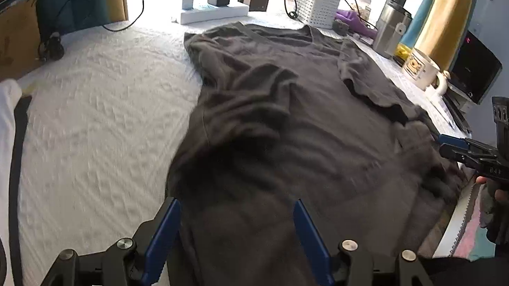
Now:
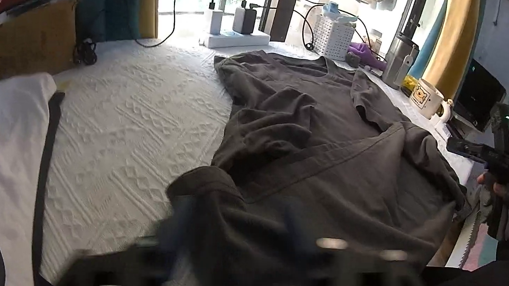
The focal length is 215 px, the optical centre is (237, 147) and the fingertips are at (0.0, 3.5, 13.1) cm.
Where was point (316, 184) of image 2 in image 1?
[297, 172]
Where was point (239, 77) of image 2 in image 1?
[208, 55]
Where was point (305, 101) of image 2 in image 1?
[284, 76]
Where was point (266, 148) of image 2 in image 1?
[235, 135]
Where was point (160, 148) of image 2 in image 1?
[122, 146]
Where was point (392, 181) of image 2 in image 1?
[383, 164]
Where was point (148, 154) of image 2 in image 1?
[110, 154]
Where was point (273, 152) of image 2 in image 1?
[244, 139]
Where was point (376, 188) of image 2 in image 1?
[365, 172]
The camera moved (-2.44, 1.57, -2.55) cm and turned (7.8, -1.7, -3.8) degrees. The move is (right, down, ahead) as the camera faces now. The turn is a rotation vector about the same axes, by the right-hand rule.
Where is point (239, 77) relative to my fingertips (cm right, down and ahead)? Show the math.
In image 1: (208, 55)
Lens distortion: too large to triangulate
Depth: about 29.0 cm
Right of the camera: about 0.3 cm
Down from the camera: about -9.9 cm
From the fingertips = (right, down, depth) - fingertips = (0.3, -9.9, 29.0) - (0.0, 3.5, 13.1) = (0.3, -13.4, 15.9) cm
Is that point where the fingertips would close? no
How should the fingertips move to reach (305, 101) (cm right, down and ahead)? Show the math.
In image 1: (284, 76)
Lens distortion: too large to triangulate
Depth: about 28.3 cm
Right of the camera: about 9.5 cm
Down from the camera: about -6.4 cm
From the fingertips = (right, down, depth) - fingertips = (9.5, -6.4, 28.3) - (0.0, 3.5, 13.1) = (9.5, -9.9, 15.2) cm
Is that point where the fingertips would close? no
